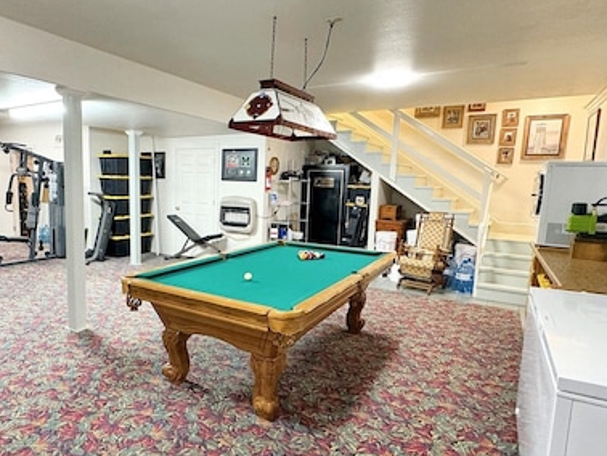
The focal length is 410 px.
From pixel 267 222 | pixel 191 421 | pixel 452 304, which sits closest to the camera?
pixel 191 421

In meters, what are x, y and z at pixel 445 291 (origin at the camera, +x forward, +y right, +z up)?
(6.47, 1.97, -0.94)

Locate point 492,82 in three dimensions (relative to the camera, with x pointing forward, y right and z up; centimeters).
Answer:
(524, 207, 166)

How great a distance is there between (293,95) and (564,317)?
220cm

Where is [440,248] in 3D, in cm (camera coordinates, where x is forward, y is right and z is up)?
(658, 193, -31)

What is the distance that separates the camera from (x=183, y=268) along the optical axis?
10.6ft

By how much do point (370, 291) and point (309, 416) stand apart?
349 cm

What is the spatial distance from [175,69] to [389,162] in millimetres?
3996

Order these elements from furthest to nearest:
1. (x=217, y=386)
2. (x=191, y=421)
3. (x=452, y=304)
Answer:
(x=452, y=304)
(x=217, y=386)
(x=191, y=421)

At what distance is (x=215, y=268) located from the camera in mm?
3440

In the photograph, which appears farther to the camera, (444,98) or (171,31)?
(444,98)

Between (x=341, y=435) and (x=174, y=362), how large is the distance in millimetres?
1293

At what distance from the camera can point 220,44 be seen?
3658 mm

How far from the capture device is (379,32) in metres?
3.51

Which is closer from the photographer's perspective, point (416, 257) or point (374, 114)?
point (416, 257)

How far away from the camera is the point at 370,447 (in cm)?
251

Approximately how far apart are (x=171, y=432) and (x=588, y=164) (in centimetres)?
434

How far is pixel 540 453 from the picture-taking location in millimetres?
1731

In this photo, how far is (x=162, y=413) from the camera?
2563mm

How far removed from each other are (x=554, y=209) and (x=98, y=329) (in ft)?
15.6

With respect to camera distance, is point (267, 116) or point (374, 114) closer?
point (267, 116)

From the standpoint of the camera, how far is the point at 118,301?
4831mm

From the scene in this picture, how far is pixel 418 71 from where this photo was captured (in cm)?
469
